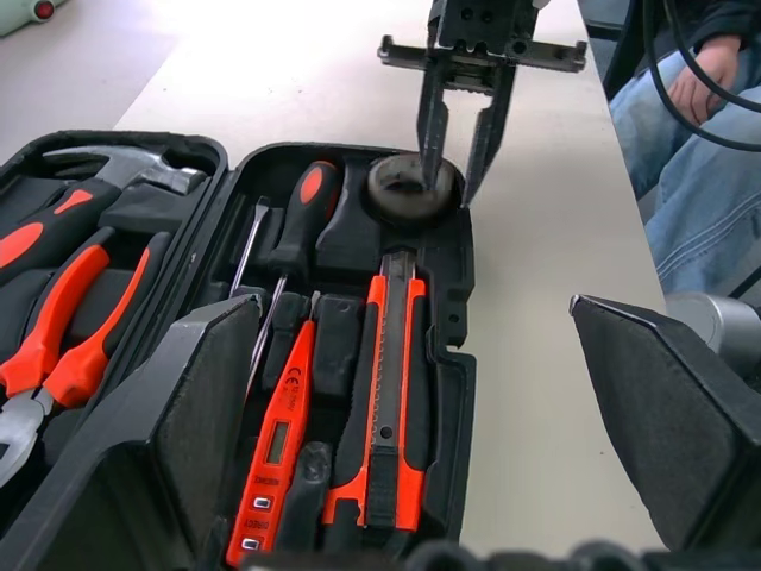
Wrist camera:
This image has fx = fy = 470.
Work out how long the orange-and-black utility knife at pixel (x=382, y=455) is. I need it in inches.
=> around 4.6in
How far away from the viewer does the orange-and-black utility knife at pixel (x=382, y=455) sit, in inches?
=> 7.5in, roughly.
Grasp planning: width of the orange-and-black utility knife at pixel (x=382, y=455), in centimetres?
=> Probably around 3.3cm.
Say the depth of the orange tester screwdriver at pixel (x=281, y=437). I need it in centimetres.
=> 19.3cm, roughly.
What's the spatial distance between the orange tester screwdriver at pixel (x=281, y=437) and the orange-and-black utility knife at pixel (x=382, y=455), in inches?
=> approx 1.7in
